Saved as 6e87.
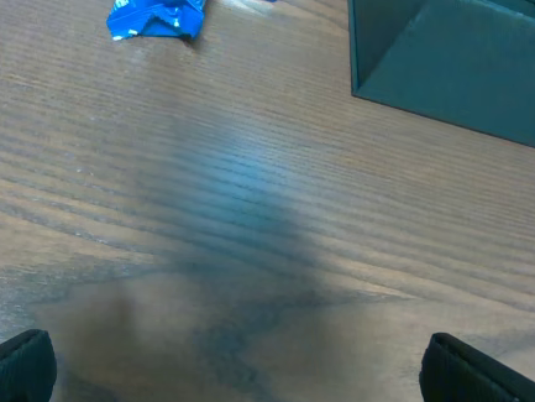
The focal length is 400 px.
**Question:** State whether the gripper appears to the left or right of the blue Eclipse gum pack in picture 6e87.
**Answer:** right

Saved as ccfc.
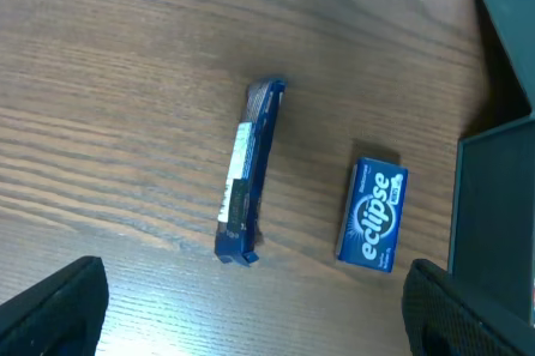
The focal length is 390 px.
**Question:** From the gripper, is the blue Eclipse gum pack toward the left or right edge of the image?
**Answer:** right

